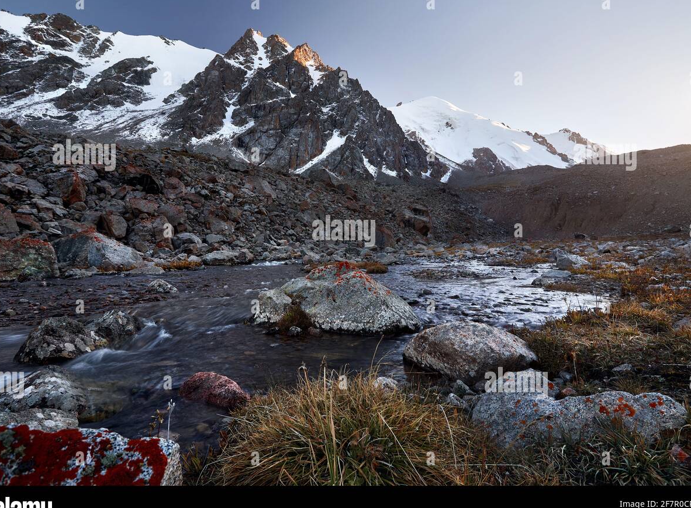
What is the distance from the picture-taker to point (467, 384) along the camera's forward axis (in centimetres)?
484

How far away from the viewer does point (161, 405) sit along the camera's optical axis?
438 centimetres

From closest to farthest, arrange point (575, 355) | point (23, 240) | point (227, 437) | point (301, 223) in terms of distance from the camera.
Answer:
1. point (227, 437)
2. point (575, 355)
3. point (23, 240)
4. point (301, 223)

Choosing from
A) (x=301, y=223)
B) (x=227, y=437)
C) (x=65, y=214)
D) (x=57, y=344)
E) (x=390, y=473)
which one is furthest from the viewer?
(x=301, y=223)

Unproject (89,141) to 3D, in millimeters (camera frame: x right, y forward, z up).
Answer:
(-25887, 30553, 11347)

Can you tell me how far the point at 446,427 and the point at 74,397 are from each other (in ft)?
15.8

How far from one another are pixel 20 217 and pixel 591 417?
26.5 meters

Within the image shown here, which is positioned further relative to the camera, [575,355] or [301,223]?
[301,223]

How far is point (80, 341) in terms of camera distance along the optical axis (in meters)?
6.32

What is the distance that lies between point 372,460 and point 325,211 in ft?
137

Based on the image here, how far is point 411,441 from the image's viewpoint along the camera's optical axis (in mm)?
2513

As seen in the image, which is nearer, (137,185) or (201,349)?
(201,349)

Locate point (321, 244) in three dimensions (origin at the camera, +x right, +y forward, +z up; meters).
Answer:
(-2.68, 34.19, 1.05)

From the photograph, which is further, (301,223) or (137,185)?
(301,223)

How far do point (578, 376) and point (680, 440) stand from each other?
7.21 feet

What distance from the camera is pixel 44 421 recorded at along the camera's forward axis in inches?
127

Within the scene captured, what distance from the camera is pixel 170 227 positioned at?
83.0 feet

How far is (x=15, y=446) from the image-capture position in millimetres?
1851

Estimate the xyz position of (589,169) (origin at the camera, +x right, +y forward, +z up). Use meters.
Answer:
(54.66, 68.18, 18.95)

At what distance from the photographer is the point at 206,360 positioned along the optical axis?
245 inches

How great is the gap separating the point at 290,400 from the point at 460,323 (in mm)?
3662

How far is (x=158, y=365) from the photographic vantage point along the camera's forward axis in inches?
236

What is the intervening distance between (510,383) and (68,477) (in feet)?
14.7
